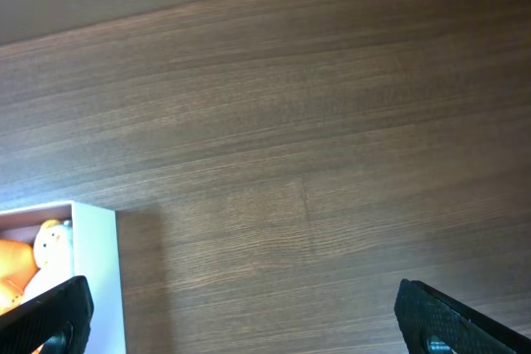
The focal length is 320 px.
the plush duck seen at [54, 237] forward offset from fingertips along the gripper's pointing direction (centimeters) = 21.8
the plush duck seen at [54, 237] sideways distance from gripper (centimeters; use signs: + is right) = -22.1
